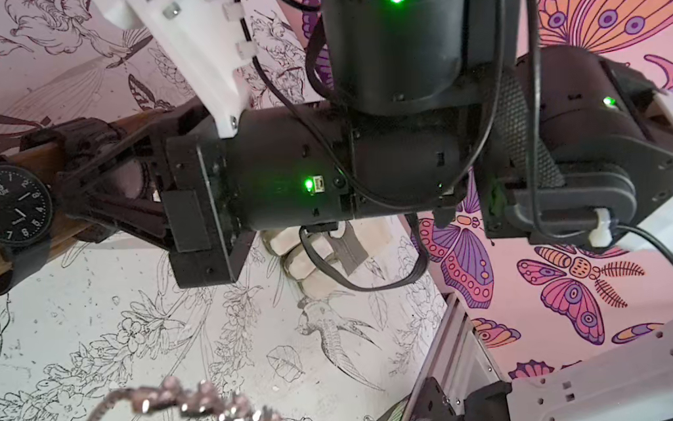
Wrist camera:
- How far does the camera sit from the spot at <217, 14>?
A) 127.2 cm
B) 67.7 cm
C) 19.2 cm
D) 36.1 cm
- C
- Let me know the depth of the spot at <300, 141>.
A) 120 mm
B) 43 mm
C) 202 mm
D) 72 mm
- C
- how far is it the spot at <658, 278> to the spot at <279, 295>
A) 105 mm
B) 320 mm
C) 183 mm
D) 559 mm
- D
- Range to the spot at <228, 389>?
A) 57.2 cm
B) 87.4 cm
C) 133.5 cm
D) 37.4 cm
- D
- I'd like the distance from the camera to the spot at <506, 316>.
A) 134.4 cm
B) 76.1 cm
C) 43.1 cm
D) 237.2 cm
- B
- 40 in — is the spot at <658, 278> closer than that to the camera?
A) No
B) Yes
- B
